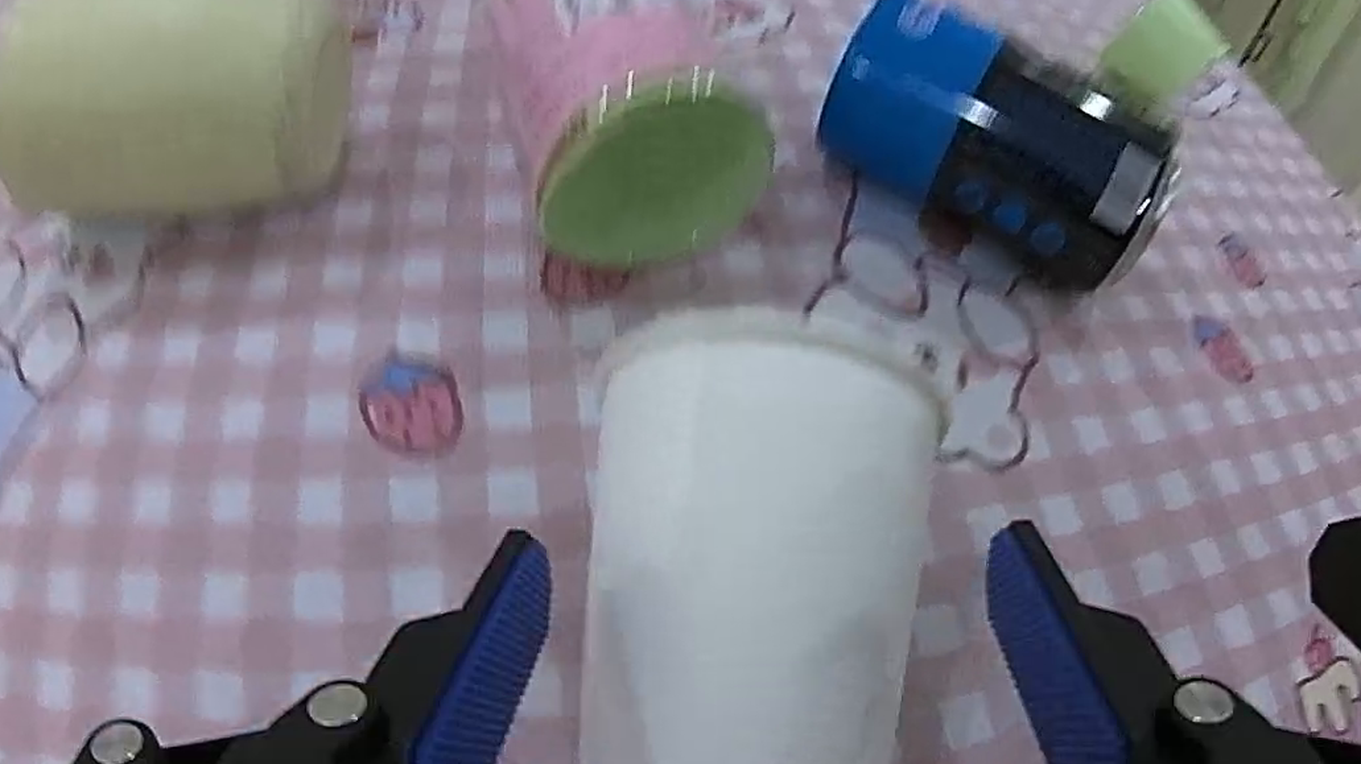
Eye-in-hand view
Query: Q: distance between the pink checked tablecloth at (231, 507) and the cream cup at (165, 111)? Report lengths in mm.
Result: 106 millimetres
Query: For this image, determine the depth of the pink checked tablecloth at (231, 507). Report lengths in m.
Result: 0.162 metres
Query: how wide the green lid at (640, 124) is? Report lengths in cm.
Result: 6.5 centimetres
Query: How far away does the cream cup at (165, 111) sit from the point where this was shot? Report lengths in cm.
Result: 16.7 centimetres
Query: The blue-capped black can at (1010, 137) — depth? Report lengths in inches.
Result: 9.2 inches
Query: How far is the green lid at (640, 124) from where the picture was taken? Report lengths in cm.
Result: 19.0 centimetres
